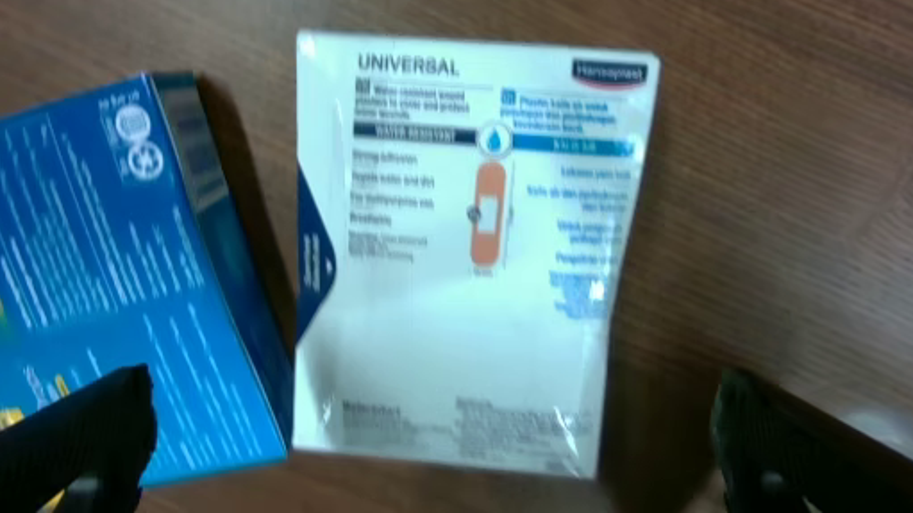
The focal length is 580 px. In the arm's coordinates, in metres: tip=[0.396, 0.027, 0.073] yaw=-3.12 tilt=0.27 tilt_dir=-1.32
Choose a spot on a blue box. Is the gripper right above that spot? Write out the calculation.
Blue box: at (61, 202)
Spot straight below the gripper: (445, 301)
Gap right in the picture ≈ -0.100 m
Gap up in the picture ≈ 0.019 m
Picture right, in the arm's axes = (cos(yaw), sin(yaw)) = (cos(-3.12), sin(-3.12)) = (-1.000, -0.022)
Picture up, in the arm's axes = (-sin(yaw), cos(yaw)) = (0.022, -1.000)
Move = gap right × picture right + gap up × picture up = -0.100 × (-1.000, -0.022) + 0.019 × (0.022, -1.000) = (0.100, -0.017) m
Target = tip + move = (0.396, 0.027) + (0.100, -0.017) = (0.496, 0.010) m
Distance to move = √(0.100² + (-0.017)²) = 0.101 m
Lined up (within 0.02 m)? 0.101 ≥ 0.02, so no
